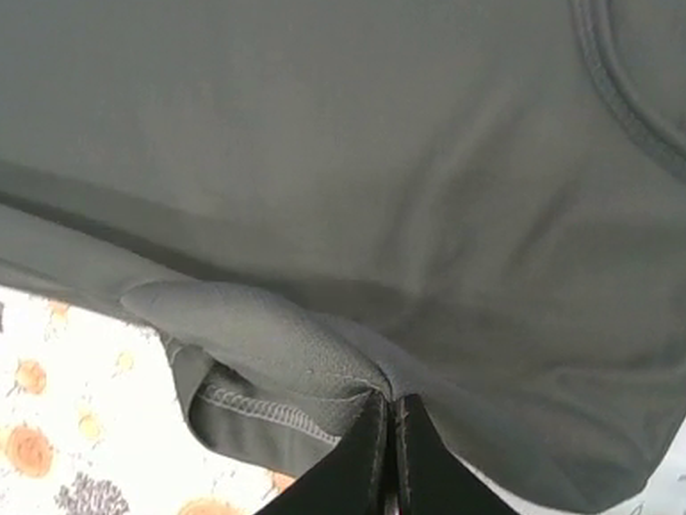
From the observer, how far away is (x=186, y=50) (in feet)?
0.941

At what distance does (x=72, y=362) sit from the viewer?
32.9cm

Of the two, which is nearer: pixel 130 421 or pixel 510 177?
pixel 510 177

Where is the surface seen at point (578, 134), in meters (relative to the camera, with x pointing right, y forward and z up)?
(0.078, 0.229, 0.040)

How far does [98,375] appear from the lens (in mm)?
323

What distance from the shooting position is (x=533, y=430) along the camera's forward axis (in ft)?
0.757

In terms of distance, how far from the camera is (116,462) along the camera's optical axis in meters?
0.327

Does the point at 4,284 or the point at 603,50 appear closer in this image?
the point at 603,50

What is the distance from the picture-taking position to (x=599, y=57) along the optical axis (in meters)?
0.224

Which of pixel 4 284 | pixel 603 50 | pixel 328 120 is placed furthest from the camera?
pixel 4 284

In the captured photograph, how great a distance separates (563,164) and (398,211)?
0.061m

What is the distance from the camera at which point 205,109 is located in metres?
0.286

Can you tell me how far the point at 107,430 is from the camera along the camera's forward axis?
32.6cm

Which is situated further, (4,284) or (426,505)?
(4,284)

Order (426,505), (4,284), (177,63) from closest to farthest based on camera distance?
(426,505) → (177,63) → (4,284)

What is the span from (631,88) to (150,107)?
0.186 m

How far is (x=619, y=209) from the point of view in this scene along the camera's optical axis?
225mm

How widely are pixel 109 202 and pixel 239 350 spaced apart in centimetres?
11.5

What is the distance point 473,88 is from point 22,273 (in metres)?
0.210

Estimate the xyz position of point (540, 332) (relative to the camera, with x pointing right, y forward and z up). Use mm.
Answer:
(69, 240, -26)

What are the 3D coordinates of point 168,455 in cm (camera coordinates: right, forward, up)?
(-7.8, 31.4, -8.9)

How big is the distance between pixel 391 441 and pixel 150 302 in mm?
165

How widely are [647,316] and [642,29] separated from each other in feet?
0.300
